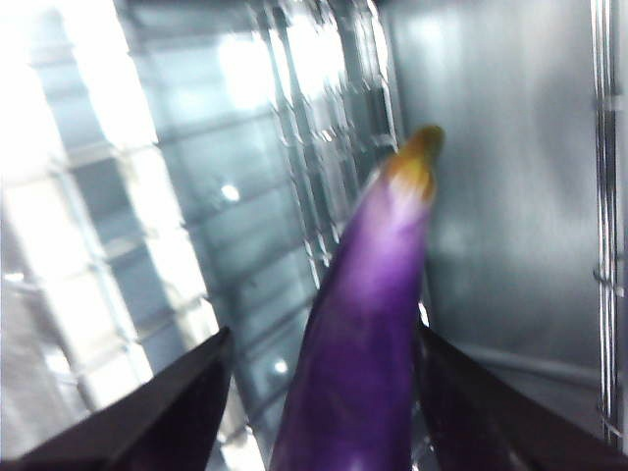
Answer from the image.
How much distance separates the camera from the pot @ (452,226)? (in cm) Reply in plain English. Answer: This image doesn't seem to have a pot in it.
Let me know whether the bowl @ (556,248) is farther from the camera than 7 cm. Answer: I can't see the bowl here.
